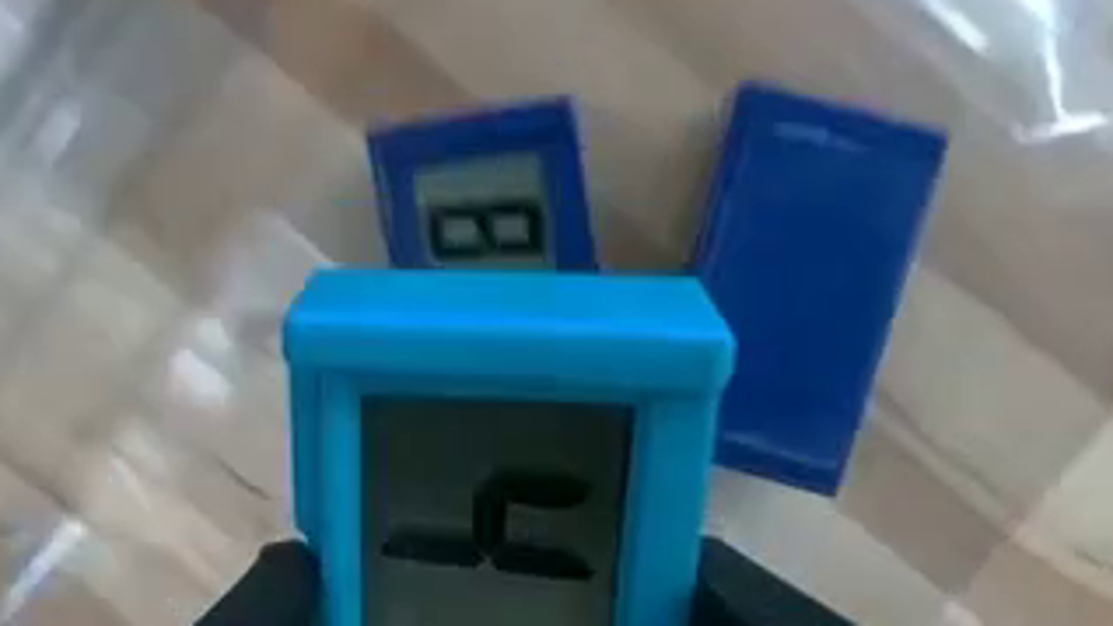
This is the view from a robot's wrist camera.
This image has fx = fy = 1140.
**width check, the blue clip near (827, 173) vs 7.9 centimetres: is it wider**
no

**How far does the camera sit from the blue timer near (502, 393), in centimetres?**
Looking through the camera, the blue timer near (502, 393) is about 9.2 centimetres away.

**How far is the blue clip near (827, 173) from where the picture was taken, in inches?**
In this image, the depth of the blue clip near (827, 173) is roughly 7.1 inches.

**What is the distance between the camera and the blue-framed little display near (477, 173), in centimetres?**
The blue-framed little display near (477, 173) is at a depth of 18.7 centimetres.

